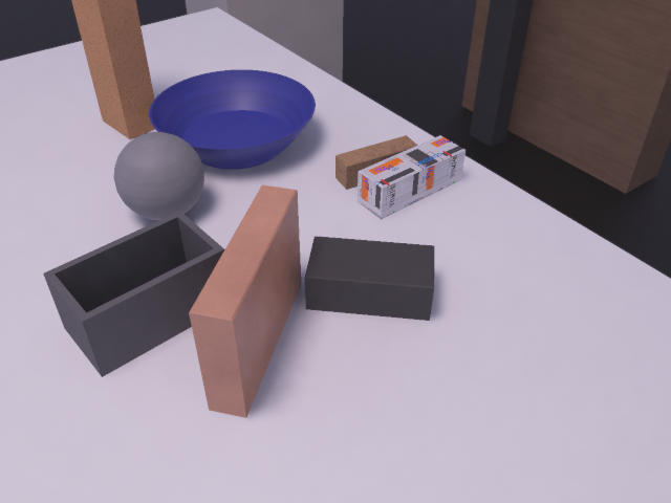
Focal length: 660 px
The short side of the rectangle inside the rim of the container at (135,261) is 1.5 inches.
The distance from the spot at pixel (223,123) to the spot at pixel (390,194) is 6.7 inches.
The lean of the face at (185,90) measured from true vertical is 31°.
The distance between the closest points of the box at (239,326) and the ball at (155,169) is 2.9 inches.
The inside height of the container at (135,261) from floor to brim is 1.5 inches.
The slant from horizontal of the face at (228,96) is 51°.
